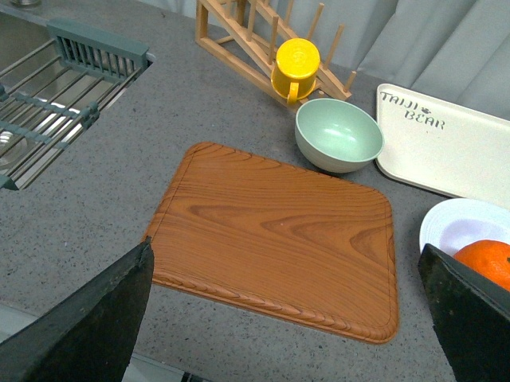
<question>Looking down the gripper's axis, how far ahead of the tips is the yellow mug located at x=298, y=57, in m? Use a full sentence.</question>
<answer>The approach depth from the fingertips to the yellow mug located at x=298, y=57 is about 0.439 metres.</answer>
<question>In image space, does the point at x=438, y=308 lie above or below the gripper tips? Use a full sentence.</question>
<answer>The point at x=438, y=308 appears below the gripper tips in the 2D image.</answer>
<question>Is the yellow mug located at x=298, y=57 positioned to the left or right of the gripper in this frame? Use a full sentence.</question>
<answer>Measured against the claw, the yellow mug located at x=298, y=57 lies right.</answer>
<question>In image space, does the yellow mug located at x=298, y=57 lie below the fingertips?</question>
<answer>No.</answer>
